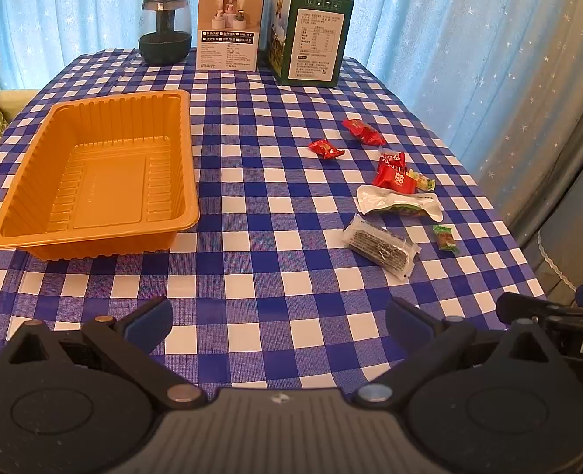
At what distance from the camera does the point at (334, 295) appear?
31.9 centimetres
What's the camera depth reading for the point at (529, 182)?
104.1 centimetres
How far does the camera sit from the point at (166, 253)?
31.9 centimetres
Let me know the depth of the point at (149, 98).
40.5 centimetres
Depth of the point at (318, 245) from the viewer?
36.0 centimetres
